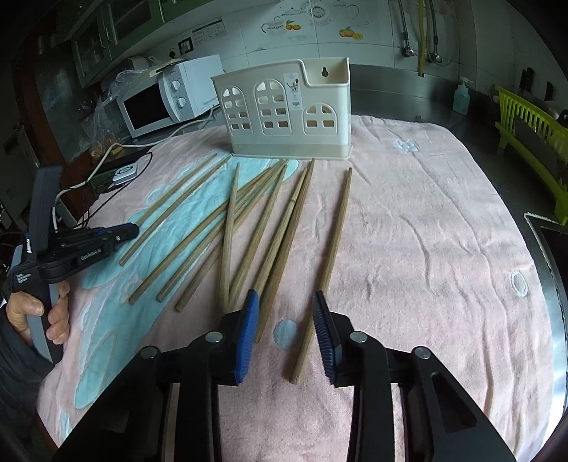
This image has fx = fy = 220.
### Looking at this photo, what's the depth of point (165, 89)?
0.571 metres.

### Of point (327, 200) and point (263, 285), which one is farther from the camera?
Point (327, 200).

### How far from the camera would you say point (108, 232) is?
0.190 metres.

